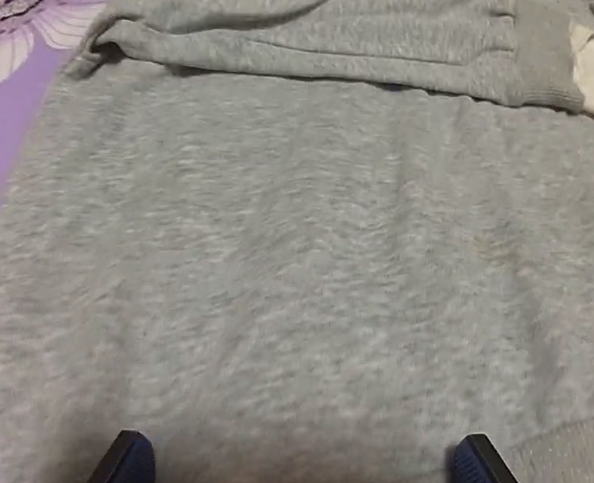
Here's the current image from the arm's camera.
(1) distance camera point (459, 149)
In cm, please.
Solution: About 19.5 centimetres
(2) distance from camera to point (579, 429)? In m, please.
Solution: About 0.113 metres
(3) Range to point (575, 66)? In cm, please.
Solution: About 24.2 centimetres
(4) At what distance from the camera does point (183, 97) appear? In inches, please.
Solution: About 7.9 inches
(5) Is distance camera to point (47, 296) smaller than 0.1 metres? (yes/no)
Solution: No
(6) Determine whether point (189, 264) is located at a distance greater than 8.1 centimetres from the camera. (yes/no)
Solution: Yes
